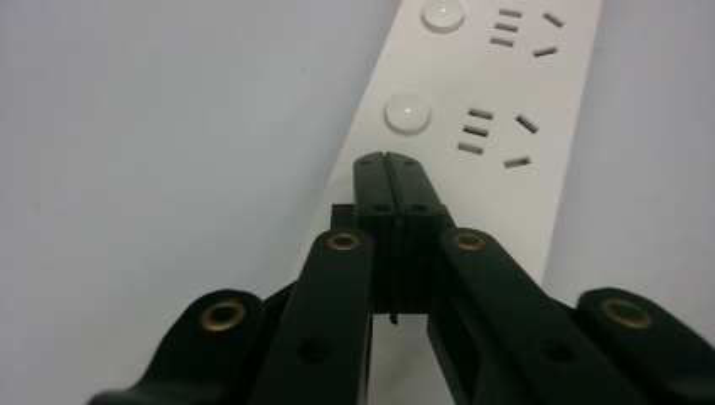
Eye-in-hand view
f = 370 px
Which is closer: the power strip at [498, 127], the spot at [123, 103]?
The power strip at [498, 127].
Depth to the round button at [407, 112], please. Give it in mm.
About 122 mm.
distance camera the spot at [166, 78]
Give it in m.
About 0.180 m.
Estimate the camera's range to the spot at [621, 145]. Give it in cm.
About 14.4 cm.
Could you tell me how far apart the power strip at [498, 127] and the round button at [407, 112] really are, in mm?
About 30 mm.
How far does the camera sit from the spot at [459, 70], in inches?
About 5.0 in.
